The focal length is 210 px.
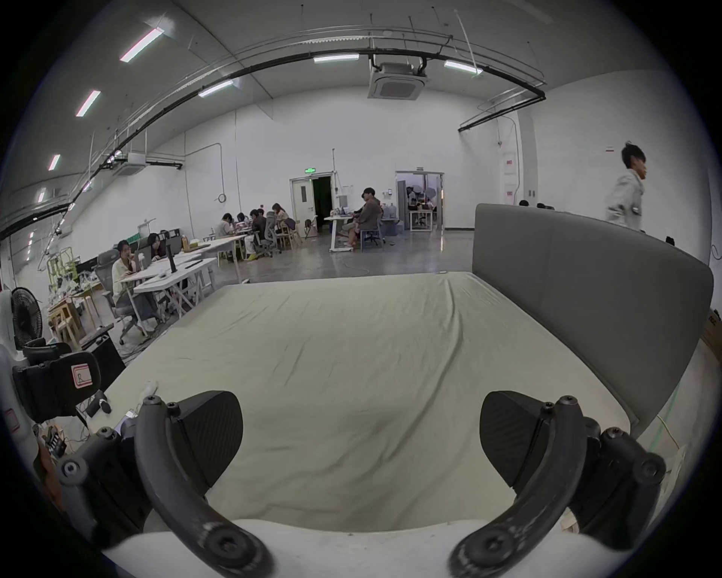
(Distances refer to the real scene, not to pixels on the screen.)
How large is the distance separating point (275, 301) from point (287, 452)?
92.7 cm

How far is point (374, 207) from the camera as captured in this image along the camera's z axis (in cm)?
416.3

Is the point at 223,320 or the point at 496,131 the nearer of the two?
the point at 223,320

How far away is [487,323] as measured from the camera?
824 mm

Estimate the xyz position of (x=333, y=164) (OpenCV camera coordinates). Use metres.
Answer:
(-0.883, -4.056, 6.155)

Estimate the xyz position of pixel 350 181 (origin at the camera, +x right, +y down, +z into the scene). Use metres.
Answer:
(-0.335, -3.509, 6.383)

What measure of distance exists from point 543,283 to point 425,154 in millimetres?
7043

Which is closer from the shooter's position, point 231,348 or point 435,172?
point 231,348

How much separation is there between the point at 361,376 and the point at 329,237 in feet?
20.702

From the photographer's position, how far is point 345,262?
387.7 cm

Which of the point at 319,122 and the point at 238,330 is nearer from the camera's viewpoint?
the point at 238,330

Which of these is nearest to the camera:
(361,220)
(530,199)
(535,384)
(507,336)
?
(535,384)

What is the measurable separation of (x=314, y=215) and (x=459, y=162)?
5.361 metres

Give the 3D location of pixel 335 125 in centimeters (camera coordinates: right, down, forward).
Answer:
(-82.5, -533.1, 561.7)

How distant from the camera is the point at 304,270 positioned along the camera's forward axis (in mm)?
3590

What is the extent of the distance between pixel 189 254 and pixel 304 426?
7.830 feet

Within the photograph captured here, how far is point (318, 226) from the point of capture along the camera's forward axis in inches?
285.63

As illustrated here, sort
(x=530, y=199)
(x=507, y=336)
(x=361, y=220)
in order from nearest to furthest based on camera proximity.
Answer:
(x=507, y=336) → (x=361, y=220) → (x=530, y=199)

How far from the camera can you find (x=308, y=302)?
115.5 centimetres

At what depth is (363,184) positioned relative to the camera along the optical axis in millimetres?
6433

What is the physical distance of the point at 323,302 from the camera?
114.2cm

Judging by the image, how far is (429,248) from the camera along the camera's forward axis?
476.0 cm

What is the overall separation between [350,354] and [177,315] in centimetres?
272.9
